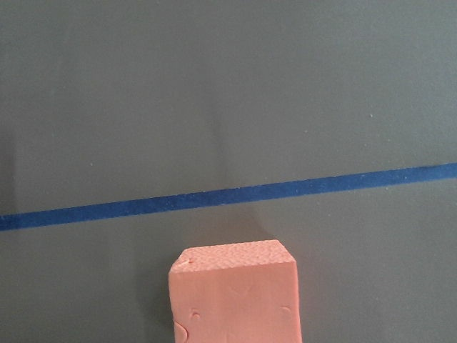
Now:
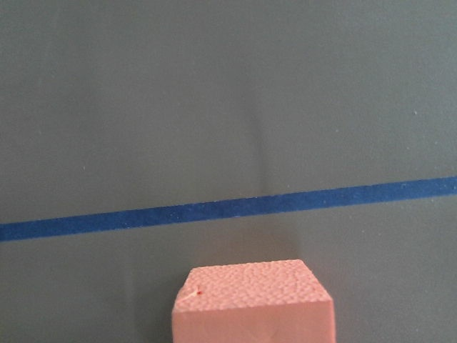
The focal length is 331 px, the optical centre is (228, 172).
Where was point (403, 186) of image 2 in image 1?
[362, 176]
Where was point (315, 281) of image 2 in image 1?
[285, 251]
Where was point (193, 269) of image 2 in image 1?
[185, 249]
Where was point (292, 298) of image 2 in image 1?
[264, 261]
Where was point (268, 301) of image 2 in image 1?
[245, 264]
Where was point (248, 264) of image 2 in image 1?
[233, 244]
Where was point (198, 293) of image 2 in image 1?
[190, 262]
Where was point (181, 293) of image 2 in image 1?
[176, 262]
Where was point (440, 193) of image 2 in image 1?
[393, 182]
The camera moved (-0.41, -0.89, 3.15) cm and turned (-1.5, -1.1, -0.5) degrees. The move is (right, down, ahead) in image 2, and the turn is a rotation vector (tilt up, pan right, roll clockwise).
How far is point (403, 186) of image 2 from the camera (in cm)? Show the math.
Same point in image 1: (362, 176)
Lens distortion: small
With the camera's turn undone = (362, 176) rotated by (1.5, 1.1, 0.5) degrees = (369, 169)
Shift in x = 369 - 403 = -34 px
Pixels from centre = 369 - 228 = 141 px
Depth = (focal length × move right - pixels from centre × move ahead) / shift = (331 × (-0.41) - 141 × 3.15) / (-34) = (-135.71 - 444.15) / (-34) = -579.86 / (-34) = 17.1 cm
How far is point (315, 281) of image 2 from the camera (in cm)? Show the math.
Same point in image 1: (285, 251)
Lens distortion: small
With the camera's turn undone = (285, 251) rotated by (1.5, 1.1, 0.5) degrees = (291, 243)
Shift in y = 243 - 281 = -38 px
Pixels from centre = 243 - 172 = 71 px
Depth = (focal length × move down - pixels from centre × move ahead) / shift = (331 × (-0.89) - 71 × 3.15) / (-38) = (-294.59 - 223.65) / (-38) = -518.24 / (-38) = 13.6 cm
